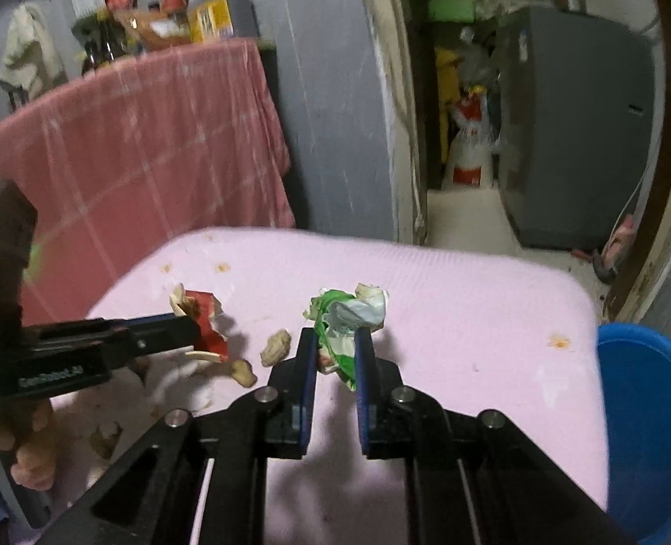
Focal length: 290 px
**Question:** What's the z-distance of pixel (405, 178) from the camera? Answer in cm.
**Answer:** 58.5

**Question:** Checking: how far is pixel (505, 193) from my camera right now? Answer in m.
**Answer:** 1.109

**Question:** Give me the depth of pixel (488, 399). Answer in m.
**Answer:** 0.127

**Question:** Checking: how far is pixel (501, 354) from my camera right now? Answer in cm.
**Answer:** 14.5

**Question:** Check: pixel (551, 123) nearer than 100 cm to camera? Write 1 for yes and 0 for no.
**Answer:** 1

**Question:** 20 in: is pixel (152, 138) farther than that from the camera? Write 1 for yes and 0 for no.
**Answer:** 0

